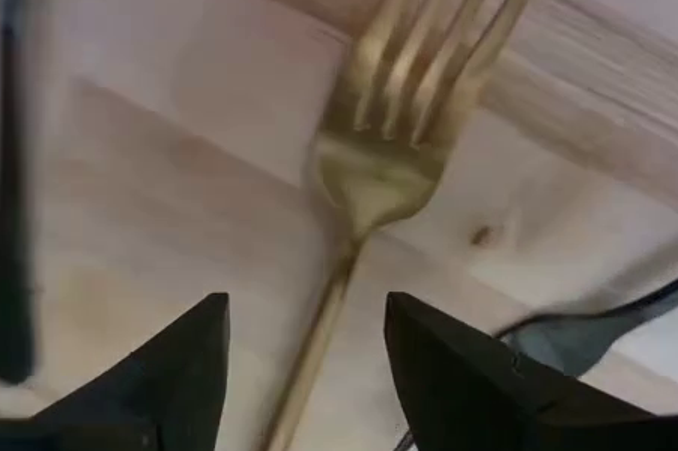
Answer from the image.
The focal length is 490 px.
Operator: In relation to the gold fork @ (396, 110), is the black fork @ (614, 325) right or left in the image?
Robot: right
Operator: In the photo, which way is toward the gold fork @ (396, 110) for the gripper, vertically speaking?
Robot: up
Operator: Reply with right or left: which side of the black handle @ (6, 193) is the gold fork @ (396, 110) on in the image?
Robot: right
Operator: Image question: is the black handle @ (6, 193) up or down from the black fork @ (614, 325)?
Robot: up
